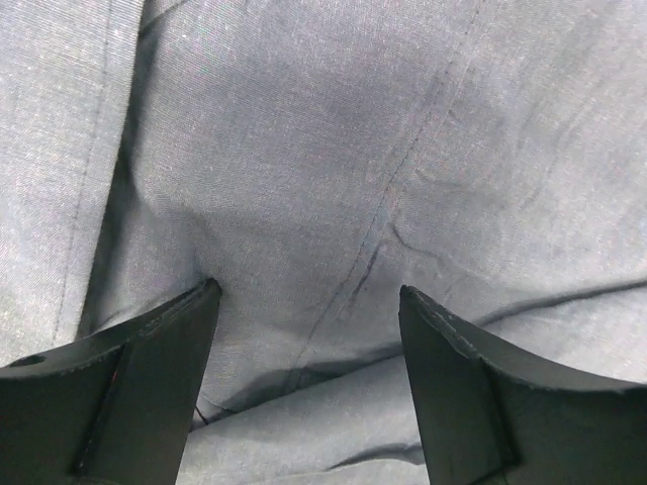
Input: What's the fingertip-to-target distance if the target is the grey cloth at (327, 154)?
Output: ~5 centimeters
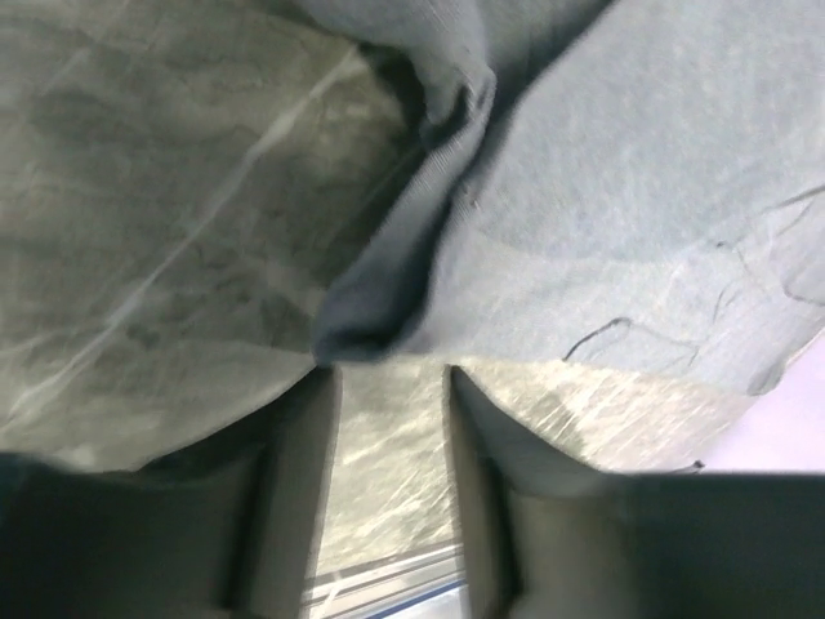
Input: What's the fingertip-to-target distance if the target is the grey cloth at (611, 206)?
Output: ~9 centimeters
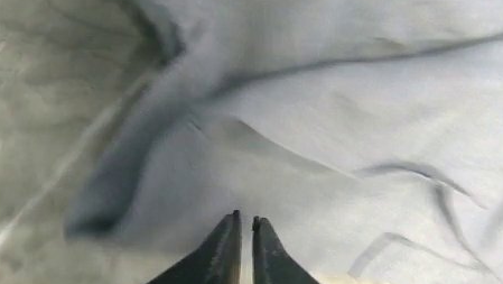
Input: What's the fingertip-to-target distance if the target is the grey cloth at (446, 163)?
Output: ~12 centimeters
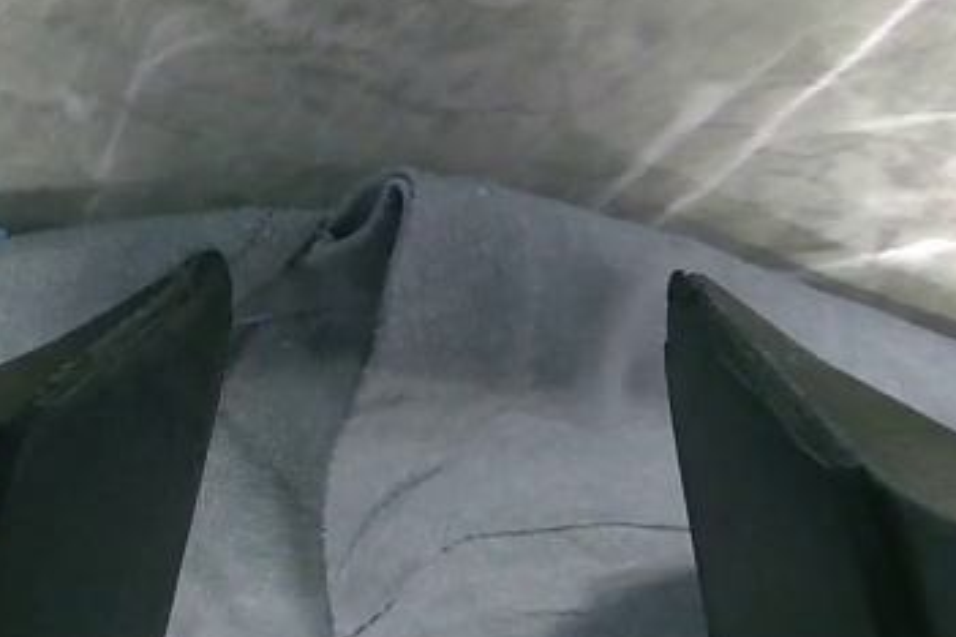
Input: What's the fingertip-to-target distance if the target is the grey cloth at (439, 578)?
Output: ~7 centimeters
